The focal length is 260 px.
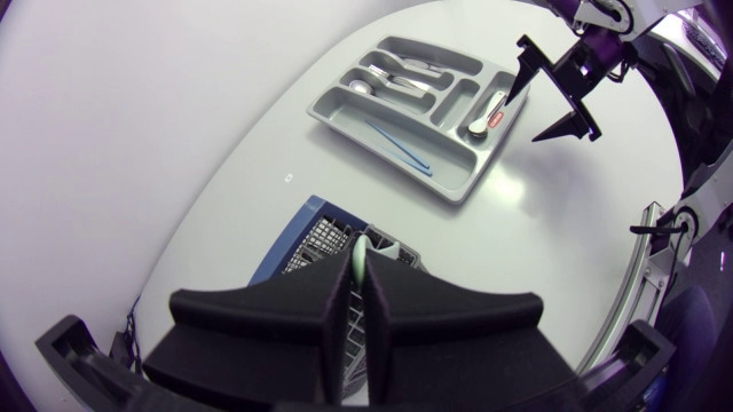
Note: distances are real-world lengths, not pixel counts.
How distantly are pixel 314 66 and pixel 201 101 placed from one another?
0.340m

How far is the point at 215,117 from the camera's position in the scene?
1.979ft

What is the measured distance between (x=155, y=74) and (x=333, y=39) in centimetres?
54.2

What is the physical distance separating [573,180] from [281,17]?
758mm

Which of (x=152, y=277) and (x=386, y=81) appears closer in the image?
(x=386, y=81)

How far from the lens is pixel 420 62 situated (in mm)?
528

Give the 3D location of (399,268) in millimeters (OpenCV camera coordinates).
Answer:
(13, 25, 76)

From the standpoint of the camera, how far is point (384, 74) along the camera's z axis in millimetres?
543

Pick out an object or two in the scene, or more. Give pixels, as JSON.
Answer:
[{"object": "slim pale green utensil", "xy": [361, 252]}]

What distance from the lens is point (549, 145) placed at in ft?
1.104

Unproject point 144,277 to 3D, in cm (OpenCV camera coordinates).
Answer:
(-69.8, 30.1, 60.9)

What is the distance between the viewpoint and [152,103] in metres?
0.457

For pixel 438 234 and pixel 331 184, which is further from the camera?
pixel 331 184

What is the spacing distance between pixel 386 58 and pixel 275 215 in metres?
0.414

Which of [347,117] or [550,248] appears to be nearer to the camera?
[550,248]

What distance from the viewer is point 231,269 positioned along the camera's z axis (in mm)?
481

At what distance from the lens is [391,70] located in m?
0.544

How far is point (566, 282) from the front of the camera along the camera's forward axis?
245 mm
